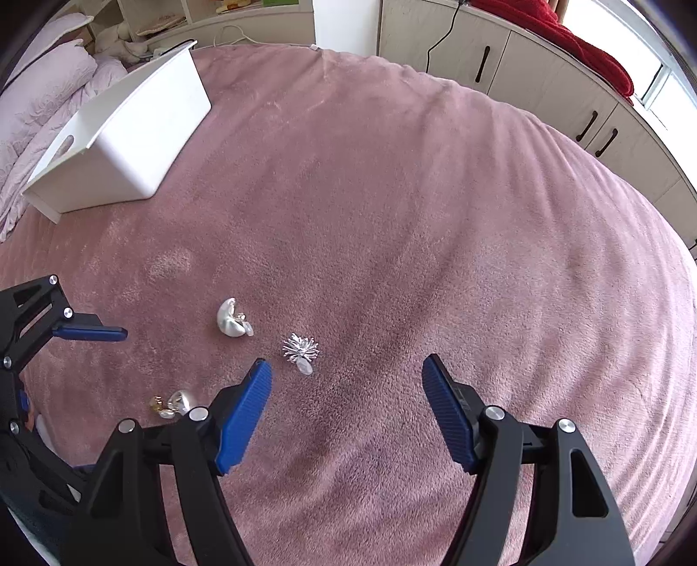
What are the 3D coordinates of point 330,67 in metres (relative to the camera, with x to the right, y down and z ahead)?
(-0.023, -0.282, 0.253)

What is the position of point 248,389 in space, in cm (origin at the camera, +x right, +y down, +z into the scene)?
(-3.7, 3.7, 9.1)

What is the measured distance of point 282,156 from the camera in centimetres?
20.3

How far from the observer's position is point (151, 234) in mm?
183

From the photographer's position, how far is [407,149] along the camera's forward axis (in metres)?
0.197

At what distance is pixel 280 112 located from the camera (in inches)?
8.80

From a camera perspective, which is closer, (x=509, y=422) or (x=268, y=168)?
(x=509, y=422)

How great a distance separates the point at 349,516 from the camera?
0.115 meters

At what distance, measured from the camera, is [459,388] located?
3.34 inches

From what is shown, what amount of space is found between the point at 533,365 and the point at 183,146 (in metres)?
0.377

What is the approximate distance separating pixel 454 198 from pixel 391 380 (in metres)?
0.135

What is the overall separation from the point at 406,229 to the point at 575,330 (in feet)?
0.487

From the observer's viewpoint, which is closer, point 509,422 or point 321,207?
point 509,422

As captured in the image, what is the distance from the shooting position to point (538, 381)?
0.135 meters

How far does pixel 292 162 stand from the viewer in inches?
7.84

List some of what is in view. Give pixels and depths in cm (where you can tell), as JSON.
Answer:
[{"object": "red cloth", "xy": [580, 48]}, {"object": "white box", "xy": [131, 131]}, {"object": "small pearl", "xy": [172, 403], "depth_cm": 14.3}, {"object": "silver spiky earring", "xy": [301, 348], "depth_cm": 15.2}]

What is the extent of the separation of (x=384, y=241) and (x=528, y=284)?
10.6 centimetres

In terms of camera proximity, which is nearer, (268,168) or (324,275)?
(324,275)
